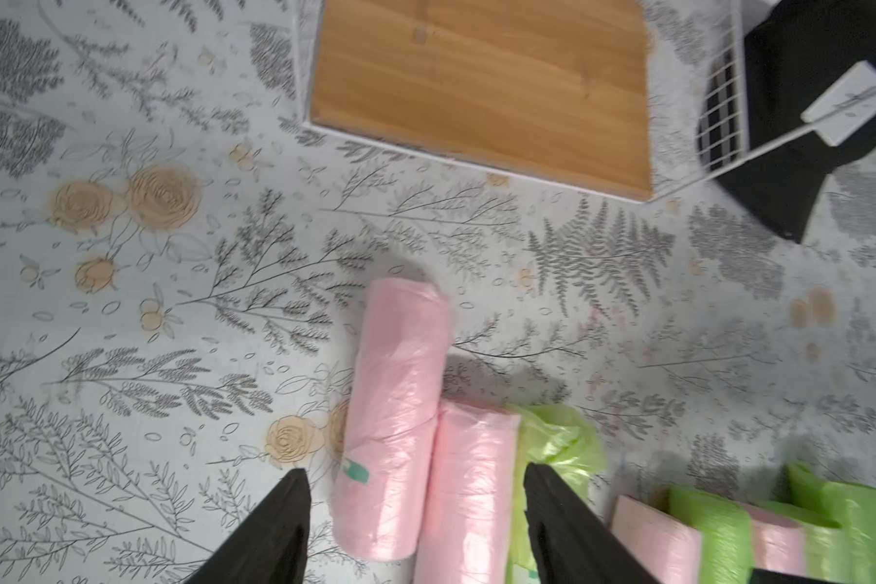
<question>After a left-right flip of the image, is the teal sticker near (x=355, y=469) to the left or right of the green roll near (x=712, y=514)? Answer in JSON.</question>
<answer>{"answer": "right"}</answer>
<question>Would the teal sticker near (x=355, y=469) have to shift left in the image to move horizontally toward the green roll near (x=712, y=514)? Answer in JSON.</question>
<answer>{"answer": "no"}</answer>
